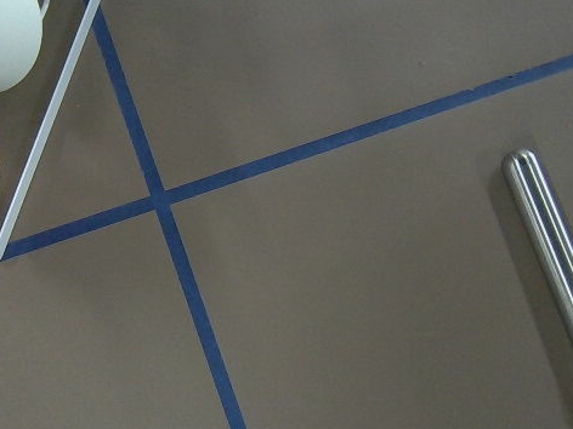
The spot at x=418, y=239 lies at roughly 39.4 cm from the camera.
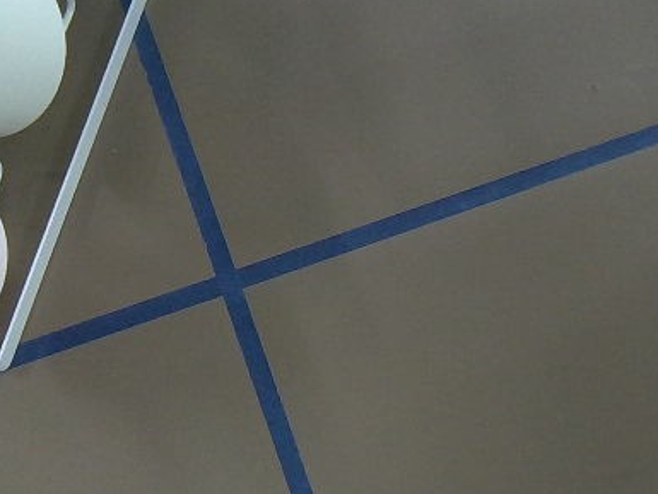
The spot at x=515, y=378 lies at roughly 38.0 cm from the camera.
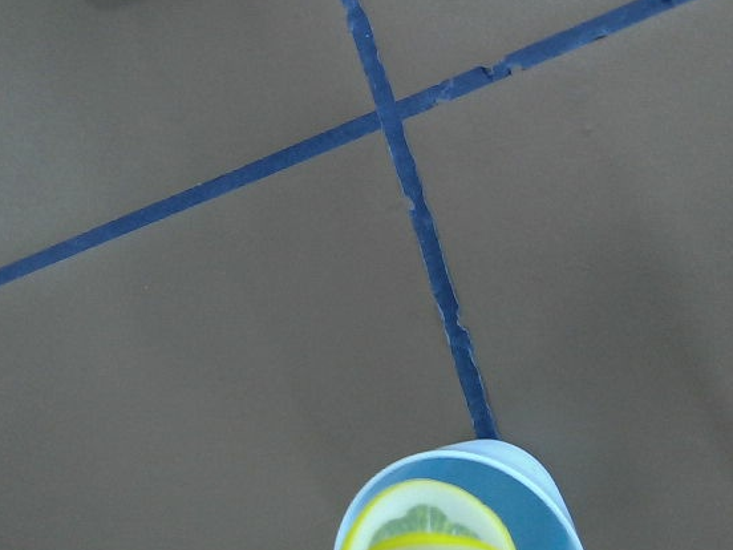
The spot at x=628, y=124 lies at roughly 25.5 cm from the camera.
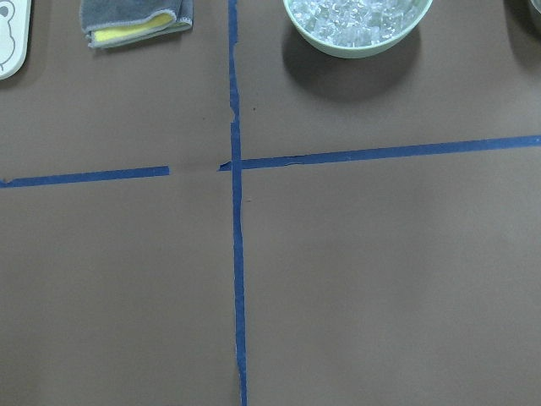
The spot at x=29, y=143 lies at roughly 43.8 cm from the camera.
